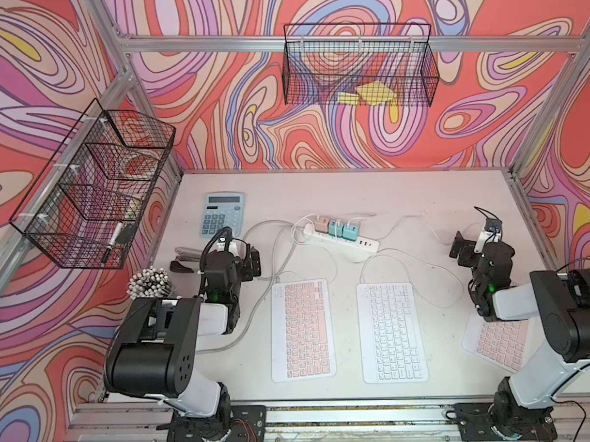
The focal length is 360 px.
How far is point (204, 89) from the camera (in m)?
1.03
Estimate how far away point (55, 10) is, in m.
0.73
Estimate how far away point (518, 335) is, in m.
0.87
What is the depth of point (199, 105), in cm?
107.3
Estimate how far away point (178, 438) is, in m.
0.73
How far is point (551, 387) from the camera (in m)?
0.57
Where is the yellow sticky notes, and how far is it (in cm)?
(376, 92), 92.6 cm
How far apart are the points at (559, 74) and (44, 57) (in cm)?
124.5
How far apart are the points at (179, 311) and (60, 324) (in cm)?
43.8
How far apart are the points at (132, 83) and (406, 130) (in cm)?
81.1
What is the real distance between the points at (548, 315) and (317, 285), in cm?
56.2
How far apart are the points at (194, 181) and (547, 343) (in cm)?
110.9
